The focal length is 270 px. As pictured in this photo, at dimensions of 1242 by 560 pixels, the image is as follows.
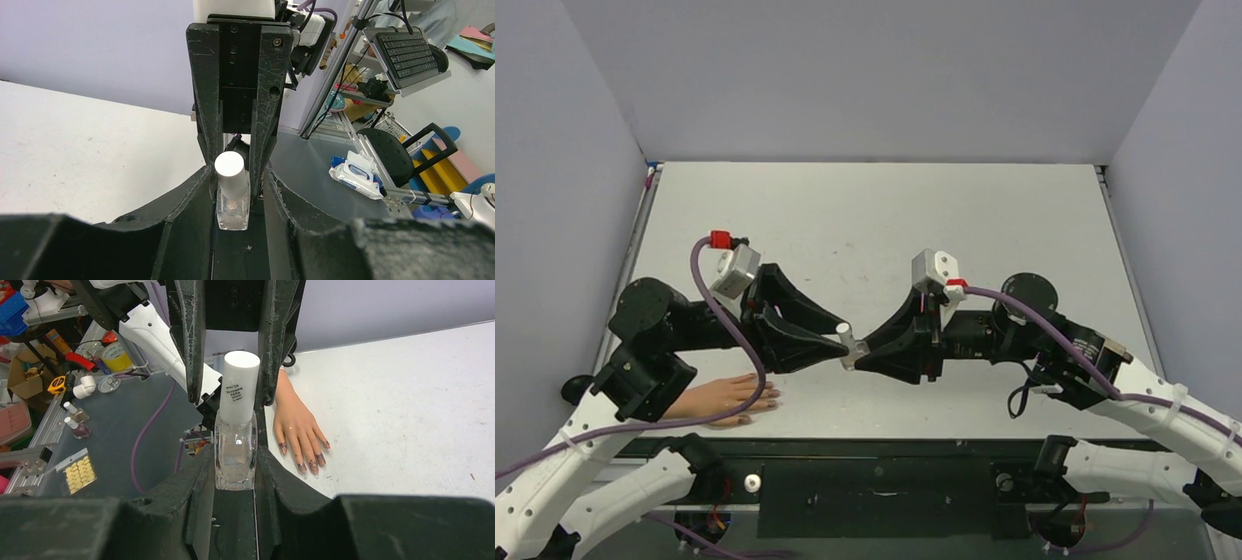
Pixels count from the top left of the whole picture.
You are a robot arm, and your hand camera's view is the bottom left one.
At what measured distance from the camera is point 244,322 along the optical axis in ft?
0.596

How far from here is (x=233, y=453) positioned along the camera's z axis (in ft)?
0.427

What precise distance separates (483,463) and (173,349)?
0.581 meters

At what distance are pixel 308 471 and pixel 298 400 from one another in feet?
0.516

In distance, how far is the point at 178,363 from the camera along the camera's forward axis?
46.8 centimetres

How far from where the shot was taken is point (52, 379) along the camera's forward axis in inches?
78.77

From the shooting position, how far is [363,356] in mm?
696

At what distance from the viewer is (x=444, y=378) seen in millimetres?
613

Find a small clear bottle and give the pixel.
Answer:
[235, 453]

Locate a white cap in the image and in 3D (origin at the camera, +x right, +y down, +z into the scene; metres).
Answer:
(239, 387), at (-0.004, -0.014, 0.115)

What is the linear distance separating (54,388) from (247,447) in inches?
35.36

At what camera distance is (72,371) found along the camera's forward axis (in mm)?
875

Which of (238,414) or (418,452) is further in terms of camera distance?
(418,452)

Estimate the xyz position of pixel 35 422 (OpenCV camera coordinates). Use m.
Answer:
(-1.529, 0.021, 1.900)

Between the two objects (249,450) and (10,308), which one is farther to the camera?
(10,308)

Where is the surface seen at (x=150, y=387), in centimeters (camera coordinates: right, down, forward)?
(-27.6, -9.3, 76.2)

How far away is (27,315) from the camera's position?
1130mm

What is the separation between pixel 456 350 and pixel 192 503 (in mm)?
800

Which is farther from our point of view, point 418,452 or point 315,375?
point 315,375
